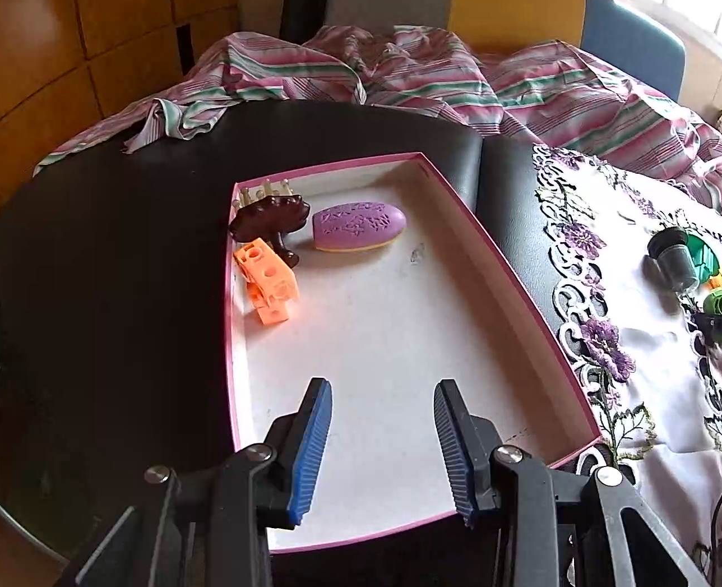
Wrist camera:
From where this photo was taken, how far away is the black table @ [103, 252]?
A. 10 centimetres
B. 30 centimetres
C. 17 centimetres
Answer: B. 30 centimetres
Judging from the image, how far is the orange perforated block @ [266, 287] from the spot at [587, 317]?
A. 92 centimetres
B. 47 centimetres
C. 24 centimetres
D. 178 centimetres
Answer: C. 24 centimetres
The purple oval case @ [359, 226]: less than 10 centimetres from camera?
A. No
B. Yes
Answer: A. No
Let me know the depth of the striped bedsheet @ [440, 78].
A. 58 centimetres
B. 110 centimetres
Answer: A. 58 centimetres
